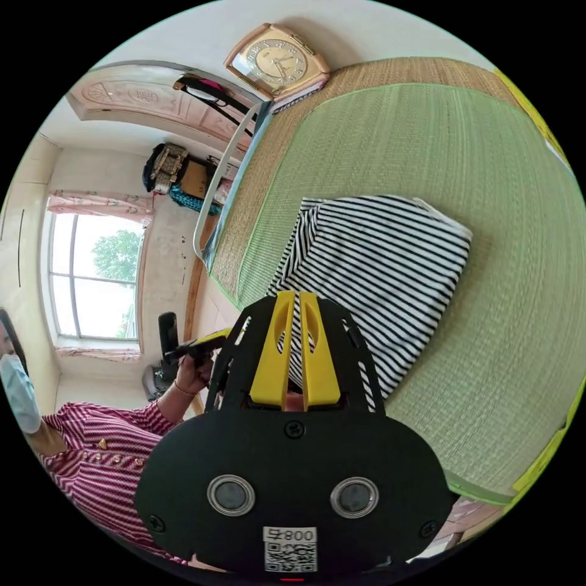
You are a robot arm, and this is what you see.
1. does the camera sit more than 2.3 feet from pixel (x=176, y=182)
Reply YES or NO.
YES
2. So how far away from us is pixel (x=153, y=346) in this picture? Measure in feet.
7.7 feet
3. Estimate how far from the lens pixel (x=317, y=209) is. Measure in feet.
1.0 feet
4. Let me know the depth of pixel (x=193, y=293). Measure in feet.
8.0 feet
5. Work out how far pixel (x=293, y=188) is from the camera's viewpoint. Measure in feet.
1.2 feet
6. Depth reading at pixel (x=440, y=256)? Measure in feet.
0.5 feet
